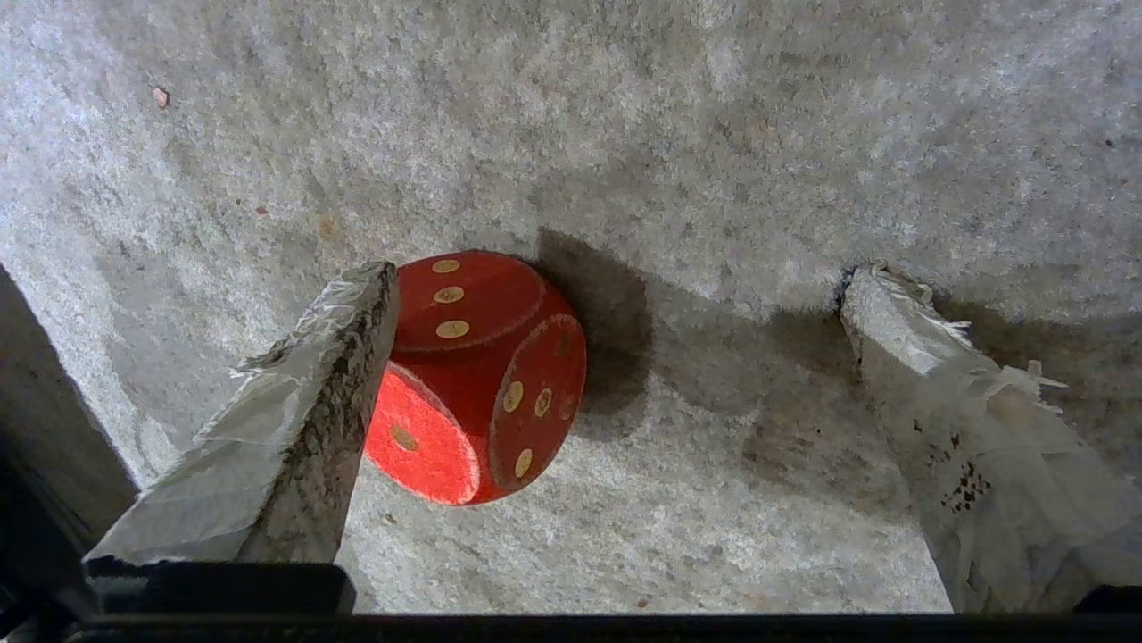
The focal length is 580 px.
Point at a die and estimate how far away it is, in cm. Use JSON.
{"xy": [473, 375], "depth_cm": 12.2}
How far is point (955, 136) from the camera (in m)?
0.10
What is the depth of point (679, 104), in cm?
11.7
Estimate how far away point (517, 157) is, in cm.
14.1
